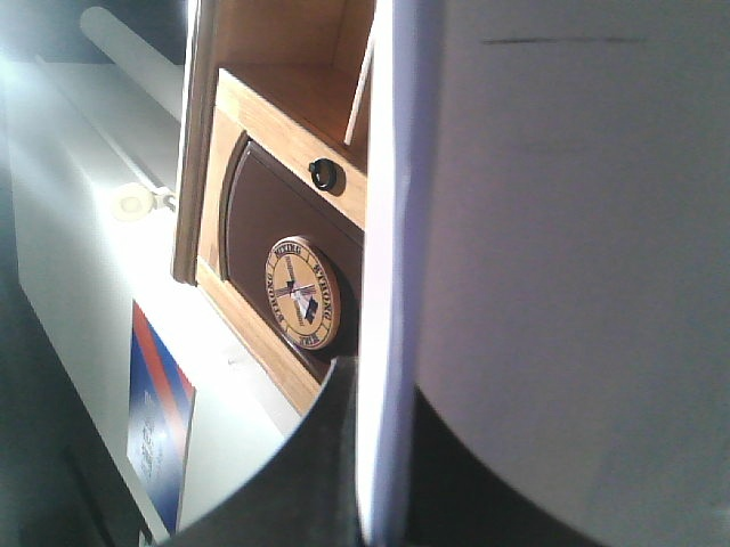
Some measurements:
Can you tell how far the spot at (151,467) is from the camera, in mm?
Looks like 1919mm.
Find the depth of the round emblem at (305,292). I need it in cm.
Maybe 89.2cm.
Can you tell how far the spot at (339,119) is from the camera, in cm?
It's about 87.8cm away.
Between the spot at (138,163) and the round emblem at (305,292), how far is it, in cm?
approx 123.9cm
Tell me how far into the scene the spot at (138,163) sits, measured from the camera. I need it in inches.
That's 73.9in.
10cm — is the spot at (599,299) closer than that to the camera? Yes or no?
No
